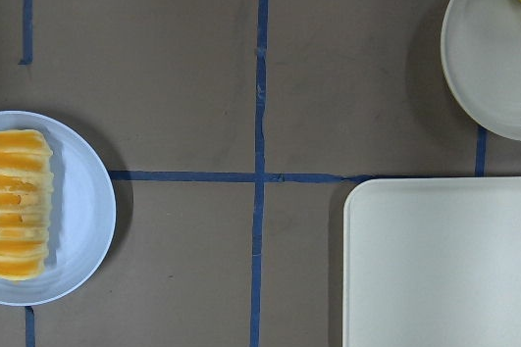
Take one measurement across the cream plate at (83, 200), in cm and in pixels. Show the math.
True size ~ 20.2 cm
Edge pixels: (17, 111), (17, 305)
Size in the image = 305 - 111 = 194 px
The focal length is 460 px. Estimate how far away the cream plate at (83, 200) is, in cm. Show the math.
Depth = focal length * true size / size in the image = 460 * 20.2 / 194 = 47.9 cm
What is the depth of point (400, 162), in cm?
48.9
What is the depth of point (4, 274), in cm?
45.2
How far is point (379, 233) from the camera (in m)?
0.493
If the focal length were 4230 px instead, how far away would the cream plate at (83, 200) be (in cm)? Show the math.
Depth = focal length * true size / size in the image = 4230 * 20.2 / 194 = 440.4 cm
